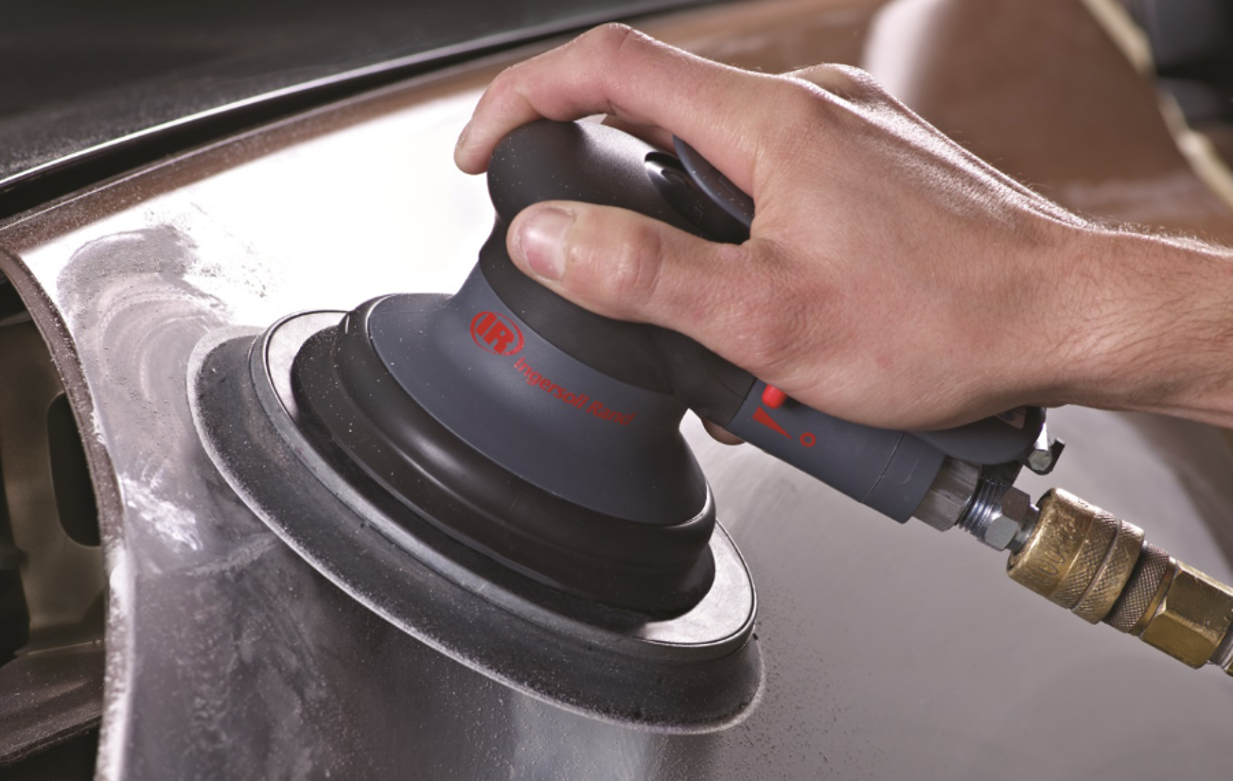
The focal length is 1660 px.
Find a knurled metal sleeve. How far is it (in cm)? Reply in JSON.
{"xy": [1077, 555], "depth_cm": 40.7}
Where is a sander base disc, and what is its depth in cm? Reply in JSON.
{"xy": [461, 576], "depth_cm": 37.2}
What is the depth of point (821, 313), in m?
0.367
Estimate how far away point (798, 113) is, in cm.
37.9
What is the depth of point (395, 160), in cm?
53.1
